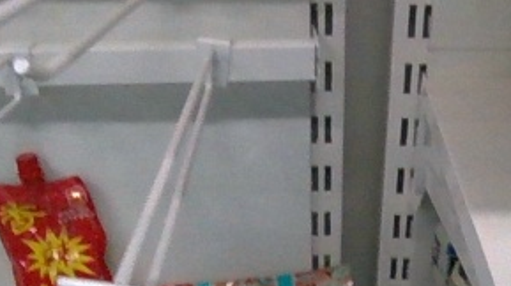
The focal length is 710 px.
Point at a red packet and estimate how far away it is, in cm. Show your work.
Location: (46, 221)
Opposite edges: (10, 258), (102, 225)
Span in the image = sqrt((102 - 10)^2 + (258 - 225)^2) = 98 px
Real span: about 8.7 cm
Distance from the camera = focal length * real span / span in the image = 710 * 8.7 / 98 = 63.0 cm
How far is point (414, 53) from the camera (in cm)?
57.6
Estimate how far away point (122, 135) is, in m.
0.585
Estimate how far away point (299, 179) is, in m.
0.630
